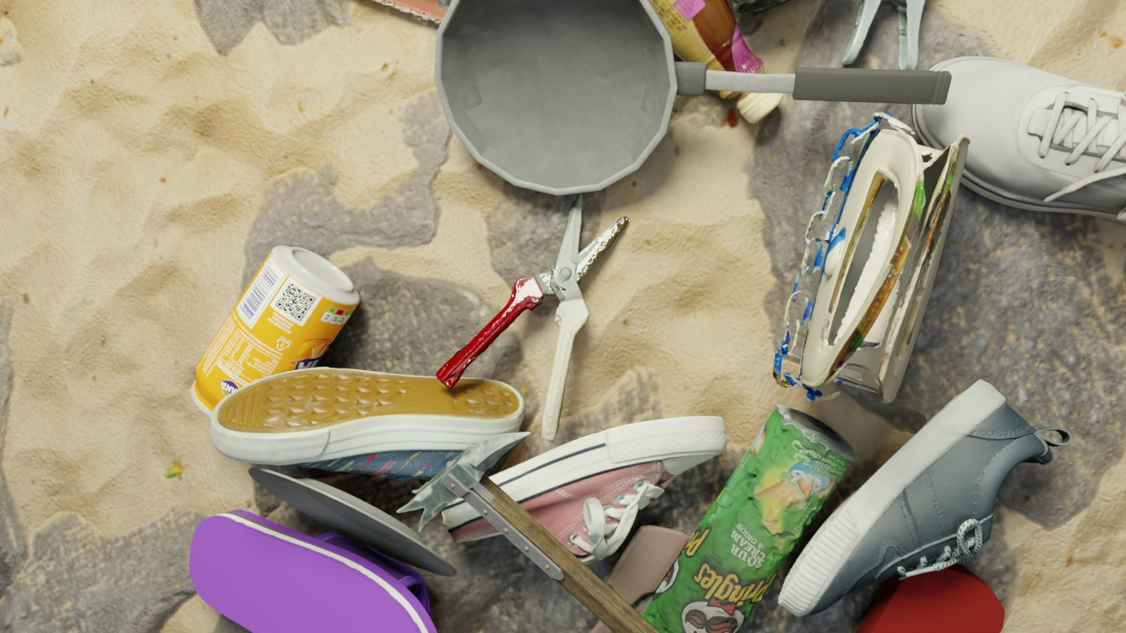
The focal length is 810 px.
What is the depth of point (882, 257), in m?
0.488
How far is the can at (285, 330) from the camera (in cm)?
65.5
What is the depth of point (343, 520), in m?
0.625
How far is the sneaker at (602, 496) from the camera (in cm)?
63.0
